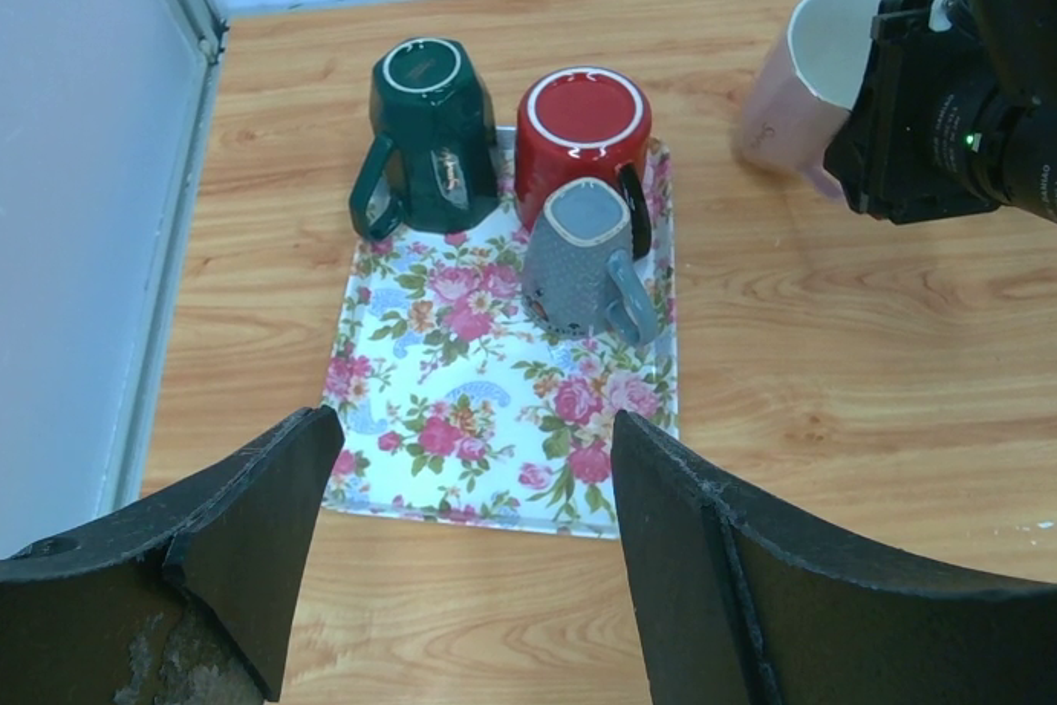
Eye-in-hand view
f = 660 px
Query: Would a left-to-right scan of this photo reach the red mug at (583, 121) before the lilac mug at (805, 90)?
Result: yes
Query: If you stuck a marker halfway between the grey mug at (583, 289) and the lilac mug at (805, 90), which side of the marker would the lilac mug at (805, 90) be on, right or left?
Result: right
